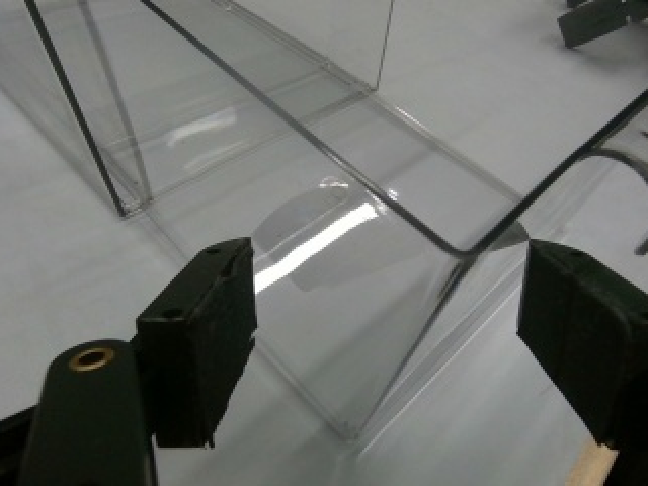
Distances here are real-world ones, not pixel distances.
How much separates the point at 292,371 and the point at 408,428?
0.041 m

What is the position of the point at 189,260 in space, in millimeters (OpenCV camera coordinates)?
(-52, 7, 173)

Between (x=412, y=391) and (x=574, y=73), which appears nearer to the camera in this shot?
(x=412, y=391)

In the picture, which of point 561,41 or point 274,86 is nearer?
point 274,86

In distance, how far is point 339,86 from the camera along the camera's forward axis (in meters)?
0.259

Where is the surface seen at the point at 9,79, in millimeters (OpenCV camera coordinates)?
(-164, -85, 237)

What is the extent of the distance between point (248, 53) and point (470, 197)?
6.50 inches

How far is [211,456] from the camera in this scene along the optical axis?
12.8 cm

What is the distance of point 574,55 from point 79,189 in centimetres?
33.2

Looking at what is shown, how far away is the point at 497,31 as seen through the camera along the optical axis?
1.072ft

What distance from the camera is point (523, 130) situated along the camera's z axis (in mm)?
245

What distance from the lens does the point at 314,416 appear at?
13.7 centimetres

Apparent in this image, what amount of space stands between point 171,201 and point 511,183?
0.161m

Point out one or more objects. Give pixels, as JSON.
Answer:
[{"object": "clear rectangular plastic box", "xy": [393, 294]}]

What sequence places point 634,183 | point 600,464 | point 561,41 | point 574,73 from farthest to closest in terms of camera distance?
1. point 561,41
2. point 574,73
3. point 634,183
4. point 600,464

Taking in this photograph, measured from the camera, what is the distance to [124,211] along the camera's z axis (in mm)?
183

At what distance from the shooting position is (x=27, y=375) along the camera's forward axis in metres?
0.141

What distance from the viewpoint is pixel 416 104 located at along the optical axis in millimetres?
254
